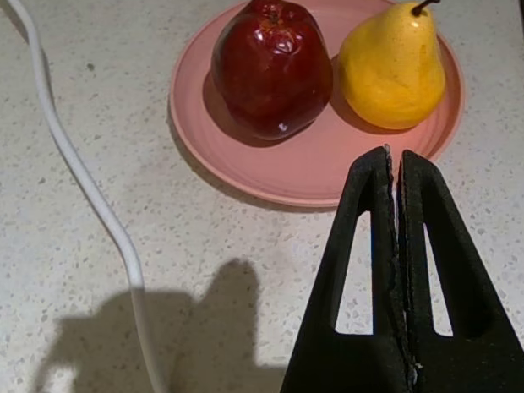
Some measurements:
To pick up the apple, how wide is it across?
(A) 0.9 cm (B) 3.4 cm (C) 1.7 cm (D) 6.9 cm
(D) 6.9 cm
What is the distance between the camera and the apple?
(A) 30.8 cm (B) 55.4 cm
(A) 30.8 cm
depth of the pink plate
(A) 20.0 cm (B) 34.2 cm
(B) 34.2 cm
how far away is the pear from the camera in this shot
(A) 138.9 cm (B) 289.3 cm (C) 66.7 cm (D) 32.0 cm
(D) 32.0 cm
